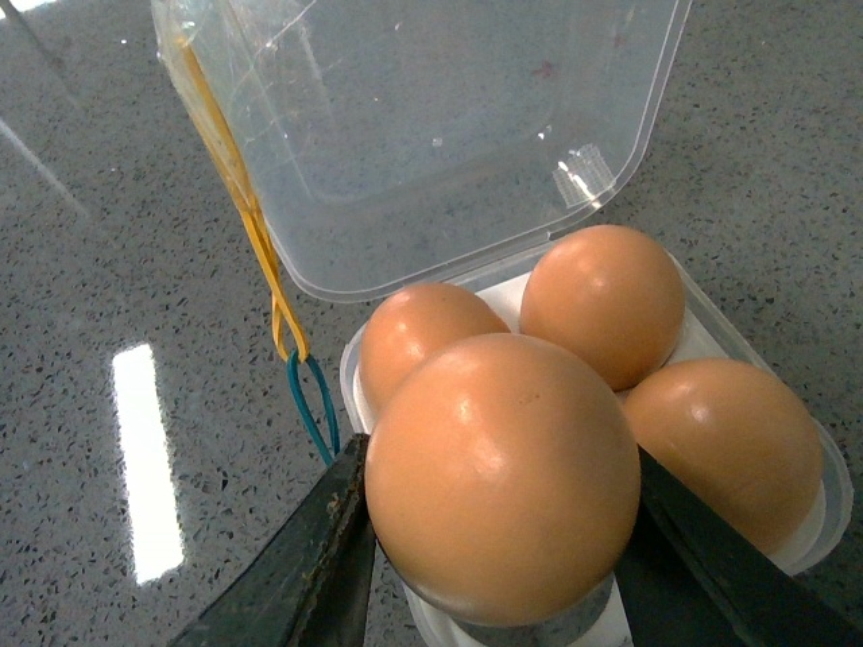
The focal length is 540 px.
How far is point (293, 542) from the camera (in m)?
0.070
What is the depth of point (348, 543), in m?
0.077
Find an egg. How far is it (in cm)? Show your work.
Pixel: (504, 472)
Edge pixels: (439, 354), (566, 607)
Size in the image = √((566 − 439)² + (607 − 354)²) = 283 px
Real size ≈ 3.8 cm
Distance = focal length × real size ÷ size in the image = 540 × 3.8 ÷ 283 = 7.3 cm
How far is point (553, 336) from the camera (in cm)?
13.2
